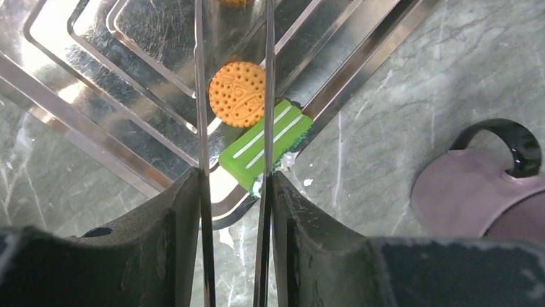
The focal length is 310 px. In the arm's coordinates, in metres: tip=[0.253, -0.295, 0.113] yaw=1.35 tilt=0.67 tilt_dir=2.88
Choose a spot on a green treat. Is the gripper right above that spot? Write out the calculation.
Green treat: pixel (241, 158)
Where the gripper would land: (239, 141)
Error right in the picture ≈ 0.002 m
Error up in the picture ≈ -0.010 m
Picture right, in the arm's axes = (cos(yaw), sin(yaw)) = (cos(1.35), sin(1.35)) = (0.219, 0.976)
Picture up, in the arm's axes = (-sin(yaw), cos(yaw)) = (-0.976, 0.219)
Move = error right × picture right + error up × picture up = 0.002 × (0.219, 0.976) + (-0.010) × (-0.976, 0.219) = (0.010, 0.000) m
New position = tip + move = (0.253, -0.295) + (0.010, 0.000) = (0.263, -0.295) m
Length of the move = √(0.010² + 0.000²) = 0.010 m
Lined up (within 0.02 m)? 0.010 < 0.02, so yes
